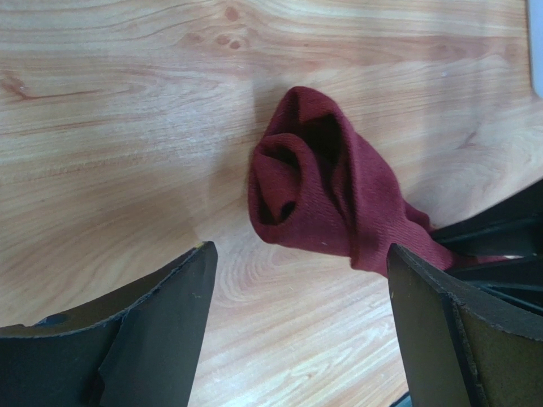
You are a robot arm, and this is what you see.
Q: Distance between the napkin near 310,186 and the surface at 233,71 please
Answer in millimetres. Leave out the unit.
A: 57
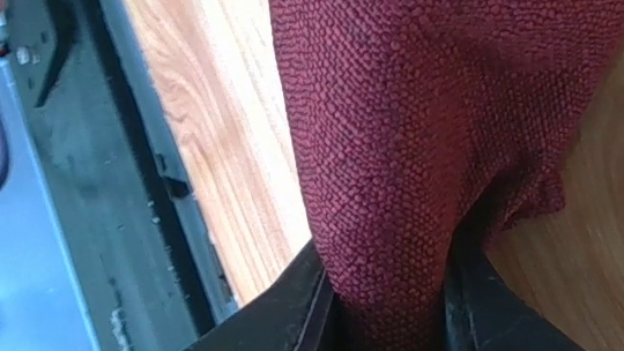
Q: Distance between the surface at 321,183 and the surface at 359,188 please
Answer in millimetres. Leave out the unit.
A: 7
